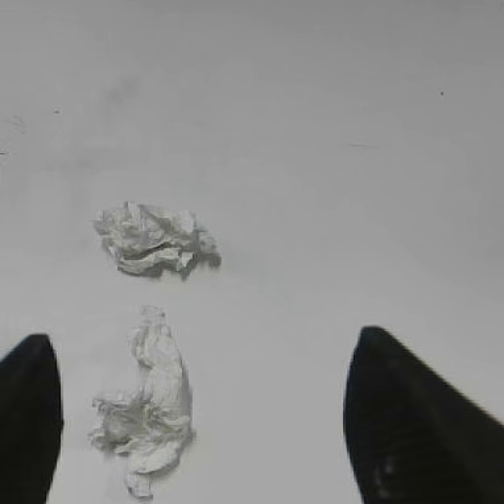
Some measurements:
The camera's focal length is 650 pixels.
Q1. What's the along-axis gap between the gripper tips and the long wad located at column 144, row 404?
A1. 0.145 m

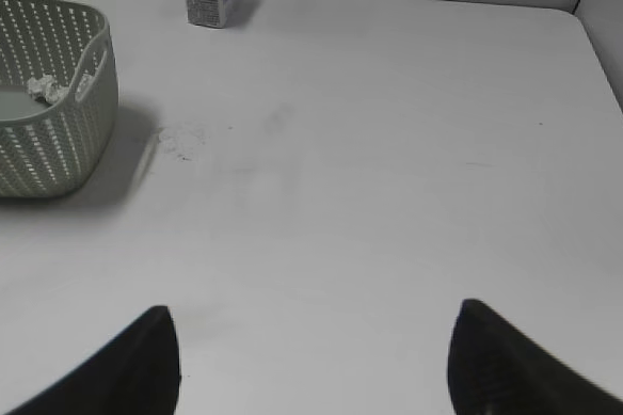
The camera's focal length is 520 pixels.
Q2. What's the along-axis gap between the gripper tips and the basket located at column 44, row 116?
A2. 0.234 m

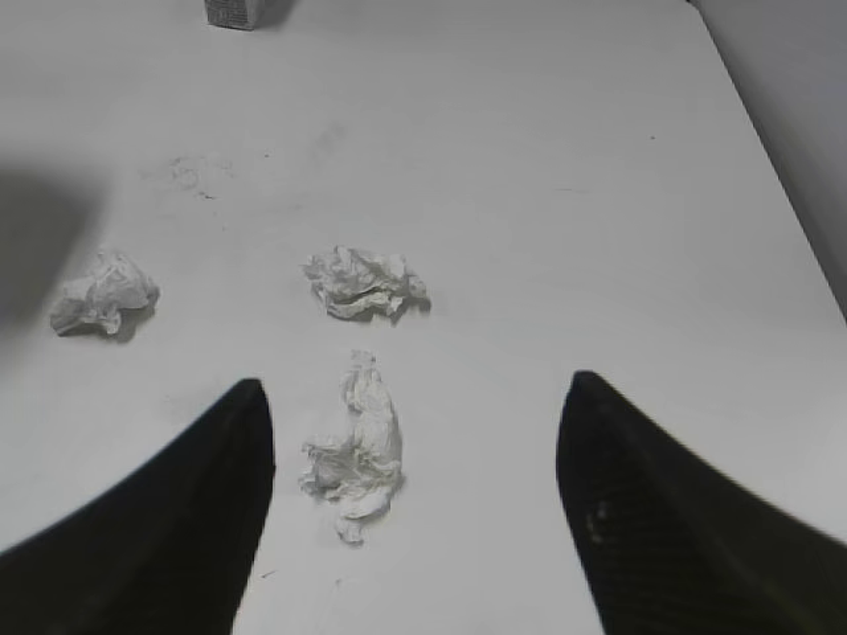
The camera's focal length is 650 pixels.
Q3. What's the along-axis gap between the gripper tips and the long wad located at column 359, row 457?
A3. 0.143 m

